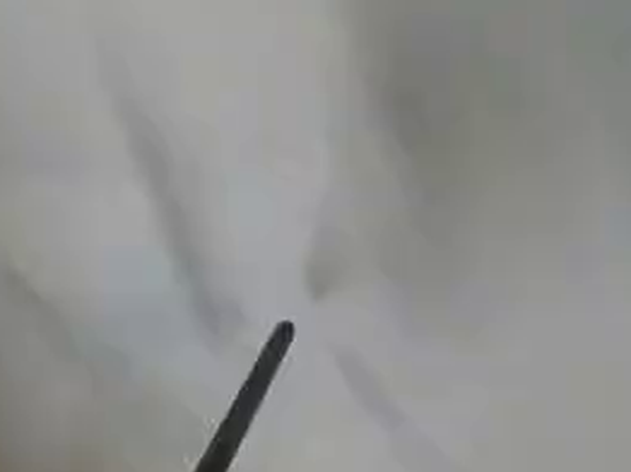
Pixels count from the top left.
I want to know how far the spot at pixel (408, 71) is from the camera.
a: 0.247 m
b: 0.168 m

a: 0.247 m

I want to know how far the spot at pixel (8, 360) is from the camera.
a: 0.443 m
b: 0.164 m
c: 0.100 m
d: 0.270 m

d: 0.270 m

I want to know how far the spot at pixel (210, 46) is from the camera.
a: 0.453 m
b: 0.249 m
c: 0.827 m

b: 0.249 m

I want to know how far the spot at pixel (516, 20) is from the camera.
a: 0.689 m
b: 0.344 m
c: 0.243 m
d: 0.487 m

c: 0.243 m

I want to know how far the spot at pixel (425, 95) is from the camera.
a: 0.152 m
b: 0.057 m
c: 0.248 m
d: 0.093 m

c: 0.248 m

I want to know how far the spot at pixel (538, 429) is from the camera.
a: 0.536 m
b: 0.265 m

b: 0.265 m

Checking: how far is the spot at pixel (230, 10) from my camera right now?
a: 0.131 m
b: 0.070 m
c: 0.247 m

c: 0.247 m

Estimate, in the real 3D scene, the distance from the spot at pixel (516, 20) to the spot at pixel (230, 10).
a: 0.126 m
b: 0.071 m
c: 0.225 m

b: 0.071 m

